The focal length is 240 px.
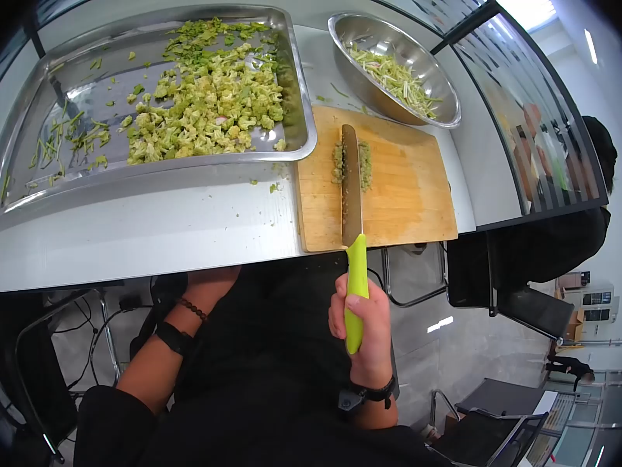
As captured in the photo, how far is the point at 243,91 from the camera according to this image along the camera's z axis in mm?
285

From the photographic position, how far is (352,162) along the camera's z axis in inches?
11.69

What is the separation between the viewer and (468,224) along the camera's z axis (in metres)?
0.481

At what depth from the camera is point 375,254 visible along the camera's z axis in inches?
47.91

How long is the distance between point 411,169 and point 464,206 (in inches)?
9.07

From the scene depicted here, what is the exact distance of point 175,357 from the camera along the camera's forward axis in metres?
0.278

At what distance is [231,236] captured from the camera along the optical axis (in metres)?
0.273

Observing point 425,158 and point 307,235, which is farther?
point 425,158

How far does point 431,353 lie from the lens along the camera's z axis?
1282mm

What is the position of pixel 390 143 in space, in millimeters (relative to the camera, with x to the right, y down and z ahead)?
(134, -152, 369)

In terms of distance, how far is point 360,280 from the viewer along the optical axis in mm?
254

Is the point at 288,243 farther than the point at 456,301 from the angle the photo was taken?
No

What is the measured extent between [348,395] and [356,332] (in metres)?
0.104

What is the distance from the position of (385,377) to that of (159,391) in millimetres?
348

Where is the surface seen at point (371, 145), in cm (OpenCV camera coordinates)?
(9.4, -14.0, 35.2)

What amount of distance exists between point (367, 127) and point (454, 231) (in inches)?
9.87

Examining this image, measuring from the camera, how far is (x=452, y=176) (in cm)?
50.4

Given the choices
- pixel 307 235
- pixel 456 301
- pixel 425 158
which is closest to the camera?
pixel 307 235

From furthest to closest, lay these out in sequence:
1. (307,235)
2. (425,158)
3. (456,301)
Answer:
(456,301) → (425,158) → (307,235)

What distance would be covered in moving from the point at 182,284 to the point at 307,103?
356mm

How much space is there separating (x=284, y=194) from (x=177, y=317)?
0.818 feet

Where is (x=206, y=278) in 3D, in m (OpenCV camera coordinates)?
(-0.178, 0.074, 0.375)
